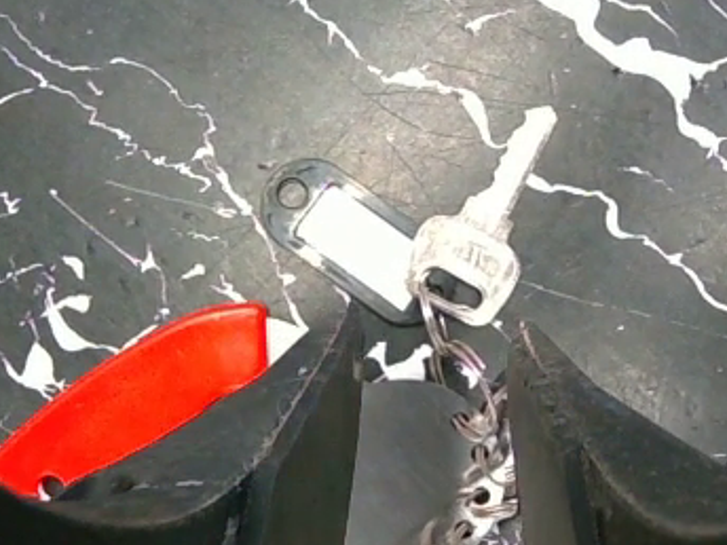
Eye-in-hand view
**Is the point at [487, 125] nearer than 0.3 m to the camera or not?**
yes

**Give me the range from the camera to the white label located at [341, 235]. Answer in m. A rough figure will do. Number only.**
0.19

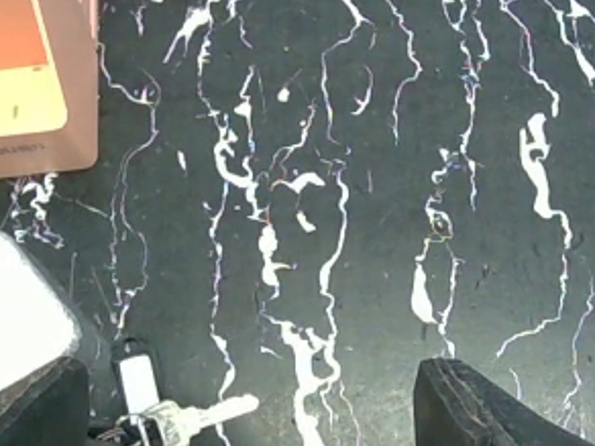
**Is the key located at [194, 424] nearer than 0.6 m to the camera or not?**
yes

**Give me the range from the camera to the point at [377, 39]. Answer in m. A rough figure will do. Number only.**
0.41

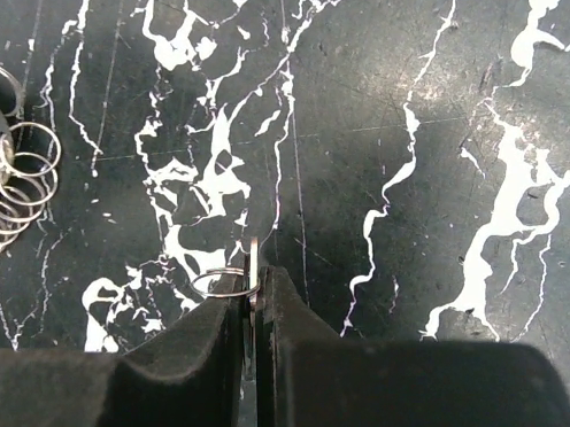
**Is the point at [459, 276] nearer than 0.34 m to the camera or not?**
yes

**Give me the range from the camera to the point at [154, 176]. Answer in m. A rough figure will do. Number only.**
0.18

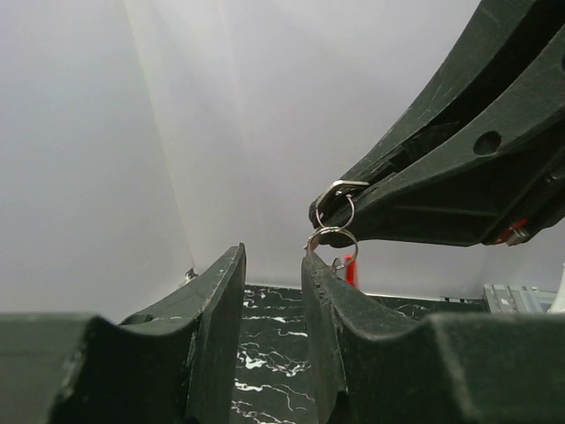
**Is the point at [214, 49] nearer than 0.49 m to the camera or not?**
no

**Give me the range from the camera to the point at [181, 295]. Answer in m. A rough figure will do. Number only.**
0.09

